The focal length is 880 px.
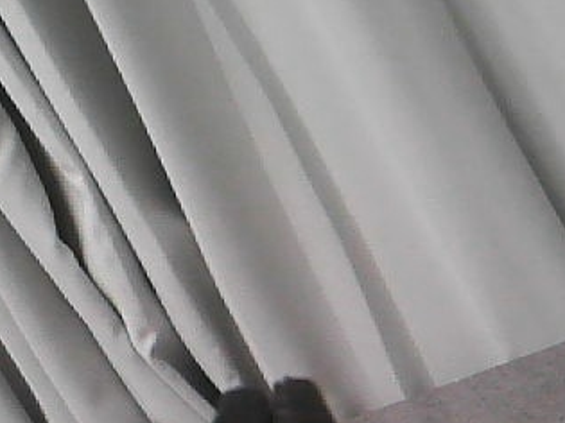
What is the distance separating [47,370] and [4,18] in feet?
1.033

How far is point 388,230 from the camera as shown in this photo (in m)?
0.742

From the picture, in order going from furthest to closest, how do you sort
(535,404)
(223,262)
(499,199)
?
(223,262) → (499,199) → (535,404)

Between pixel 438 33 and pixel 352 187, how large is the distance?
14.6cm

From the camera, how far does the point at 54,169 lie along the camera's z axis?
2.515 ft

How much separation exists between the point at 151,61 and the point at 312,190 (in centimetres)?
17.2

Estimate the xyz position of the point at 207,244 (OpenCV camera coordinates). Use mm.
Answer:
(-64, 28, 745)

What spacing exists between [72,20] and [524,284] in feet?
1.413

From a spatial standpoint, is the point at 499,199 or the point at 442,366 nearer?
the point at 499,199

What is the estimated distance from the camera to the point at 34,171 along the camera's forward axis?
0.771 m

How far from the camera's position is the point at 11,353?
2.670 ft

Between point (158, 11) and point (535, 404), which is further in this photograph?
point (158, 11)

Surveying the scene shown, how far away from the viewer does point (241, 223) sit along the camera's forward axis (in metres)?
0.749

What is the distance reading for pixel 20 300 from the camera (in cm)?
78.9

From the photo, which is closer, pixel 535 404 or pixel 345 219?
pixel 535 404

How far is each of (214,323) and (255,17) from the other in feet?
0.874

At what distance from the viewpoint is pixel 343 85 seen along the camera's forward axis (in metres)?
0.706

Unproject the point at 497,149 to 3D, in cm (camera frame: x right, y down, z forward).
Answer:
(17.0, -4.9, 69.4)

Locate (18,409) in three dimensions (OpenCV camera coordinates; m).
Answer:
(-0.258, 0.194, 0.860)

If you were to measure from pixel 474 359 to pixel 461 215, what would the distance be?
0.132 metres

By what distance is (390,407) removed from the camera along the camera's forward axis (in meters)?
0.757

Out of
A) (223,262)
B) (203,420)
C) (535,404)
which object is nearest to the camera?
(535,404)

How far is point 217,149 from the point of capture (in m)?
0.740
